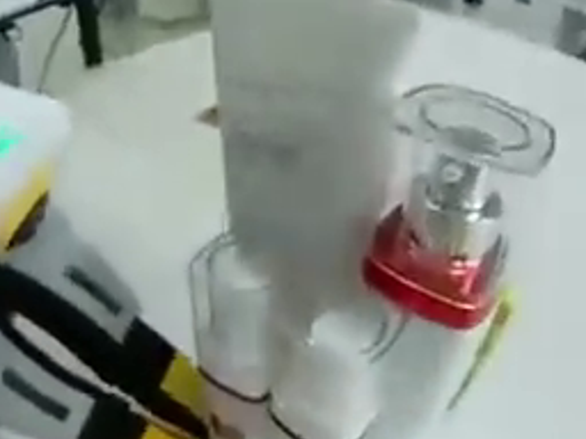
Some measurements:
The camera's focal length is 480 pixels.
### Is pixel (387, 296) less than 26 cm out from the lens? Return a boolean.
true

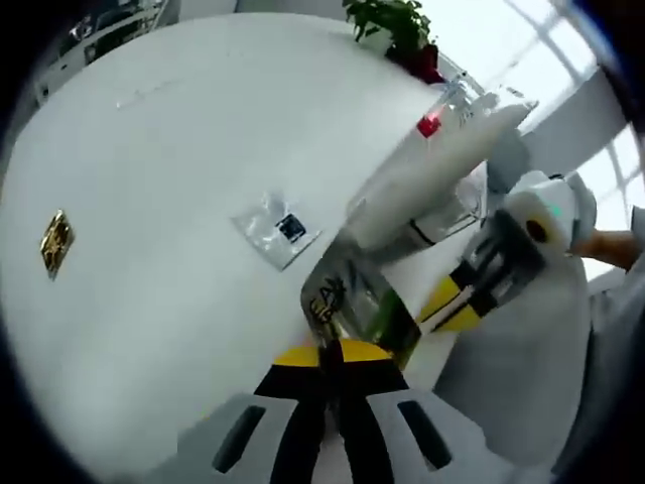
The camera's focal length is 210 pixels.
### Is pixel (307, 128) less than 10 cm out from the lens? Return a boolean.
false

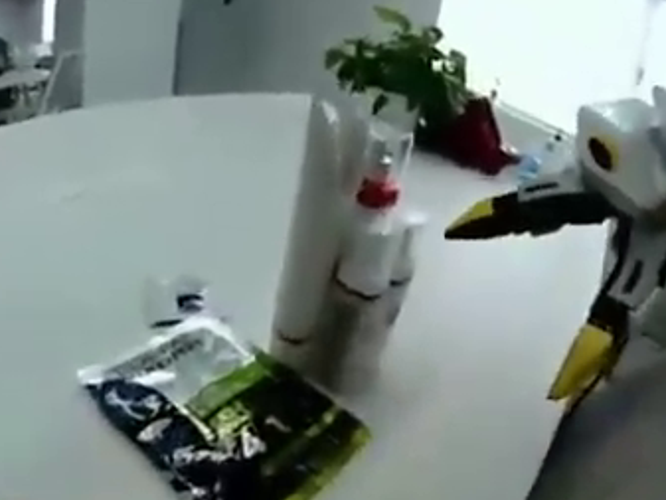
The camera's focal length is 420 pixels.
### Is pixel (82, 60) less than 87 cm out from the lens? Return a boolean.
false

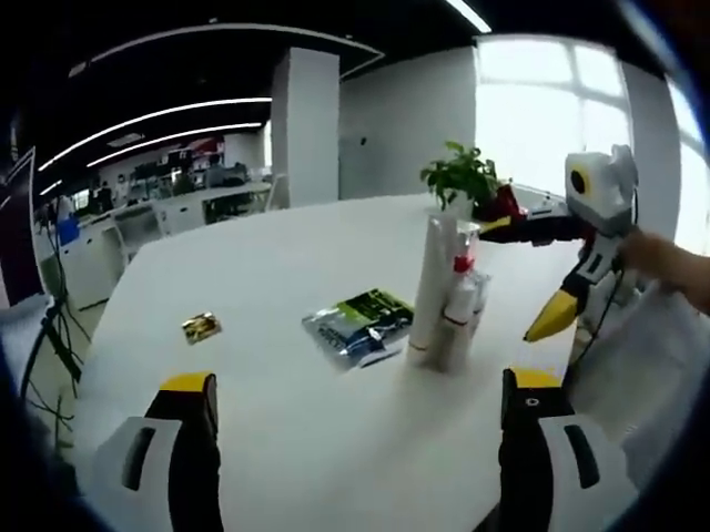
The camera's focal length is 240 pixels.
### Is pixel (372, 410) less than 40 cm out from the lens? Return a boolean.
true

